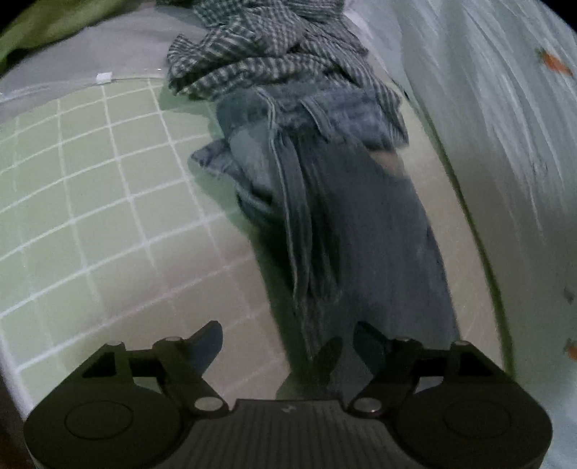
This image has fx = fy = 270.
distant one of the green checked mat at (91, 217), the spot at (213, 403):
The green checked mat at (91, 217).
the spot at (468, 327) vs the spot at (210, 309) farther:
The spot at (468, 327).
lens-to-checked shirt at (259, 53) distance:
7.3 inches.
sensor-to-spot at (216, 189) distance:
7.7 inches.
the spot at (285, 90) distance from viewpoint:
7.6 inches.
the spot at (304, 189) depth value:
6.9 inches.
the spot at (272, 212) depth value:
7.0 inches.
